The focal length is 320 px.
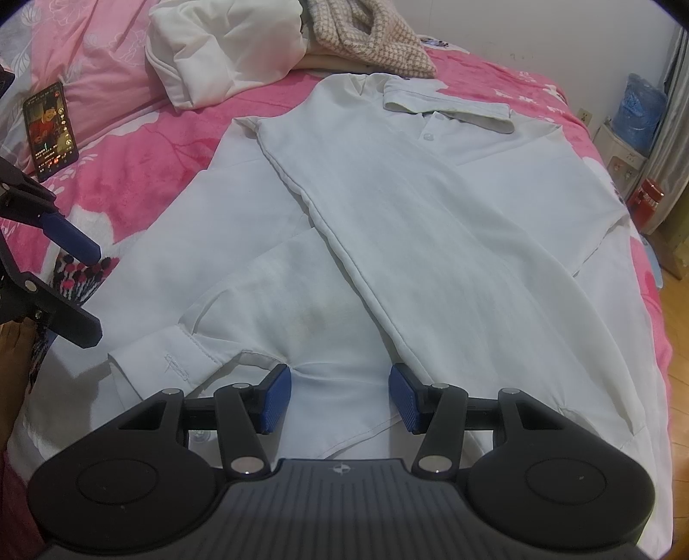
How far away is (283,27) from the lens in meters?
0.33

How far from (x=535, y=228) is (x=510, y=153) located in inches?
5.65

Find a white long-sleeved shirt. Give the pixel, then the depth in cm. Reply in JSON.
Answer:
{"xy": [431, 224], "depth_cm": 21.2}

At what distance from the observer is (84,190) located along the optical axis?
9.33 inches

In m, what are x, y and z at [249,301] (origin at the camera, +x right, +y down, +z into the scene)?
(-0.051, 0.003, 0.173)

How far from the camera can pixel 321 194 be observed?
22.4cm

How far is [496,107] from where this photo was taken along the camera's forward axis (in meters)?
0.35

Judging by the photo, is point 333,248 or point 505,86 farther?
point 505,86

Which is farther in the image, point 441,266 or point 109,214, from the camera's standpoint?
point 109,214

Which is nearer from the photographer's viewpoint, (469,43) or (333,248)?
(333,248)

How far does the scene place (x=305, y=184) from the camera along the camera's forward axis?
0.23 metres

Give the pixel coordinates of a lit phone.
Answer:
[51,129]

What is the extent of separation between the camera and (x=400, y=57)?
439mm

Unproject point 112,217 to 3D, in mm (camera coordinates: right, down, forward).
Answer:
(-201, -68, 224)

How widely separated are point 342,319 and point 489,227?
12.7 cm

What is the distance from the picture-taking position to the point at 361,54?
398mm

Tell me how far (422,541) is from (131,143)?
0.43 m

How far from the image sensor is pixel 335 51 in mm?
398

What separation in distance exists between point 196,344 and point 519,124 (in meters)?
0.44
